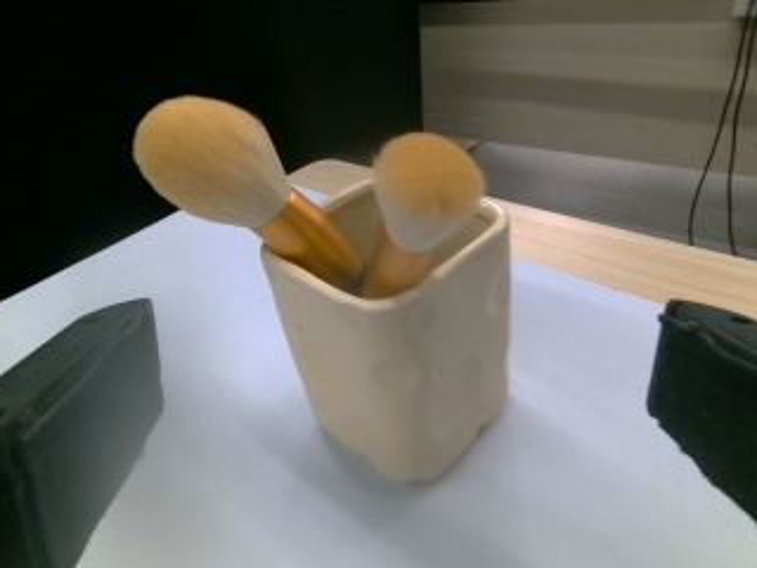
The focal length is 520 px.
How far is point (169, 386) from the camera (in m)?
0.31
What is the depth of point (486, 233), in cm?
18.9
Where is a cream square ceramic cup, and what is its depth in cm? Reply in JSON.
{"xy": [400, 356], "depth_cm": 17.8}
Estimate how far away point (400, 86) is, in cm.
141.1
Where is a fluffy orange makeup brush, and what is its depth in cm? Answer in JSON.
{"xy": [429, 176], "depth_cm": 12.8}
